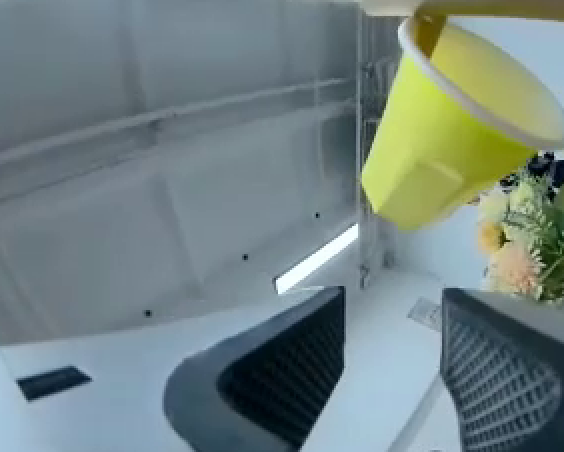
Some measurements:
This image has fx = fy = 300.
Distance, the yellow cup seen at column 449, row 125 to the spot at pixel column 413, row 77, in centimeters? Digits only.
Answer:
2.1
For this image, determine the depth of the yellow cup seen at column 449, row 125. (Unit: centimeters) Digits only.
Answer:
7.2
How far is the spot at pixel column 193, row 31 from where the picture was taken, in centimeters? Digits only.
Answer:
223.3
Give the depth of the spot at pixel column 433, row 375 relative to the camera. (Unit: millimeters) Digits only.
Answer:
3219
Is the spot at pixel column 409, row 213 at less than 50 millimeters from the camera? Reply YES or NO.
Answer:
NO
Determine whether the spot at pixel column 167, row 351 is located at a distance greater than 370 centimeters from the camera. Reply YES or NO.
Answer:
NO
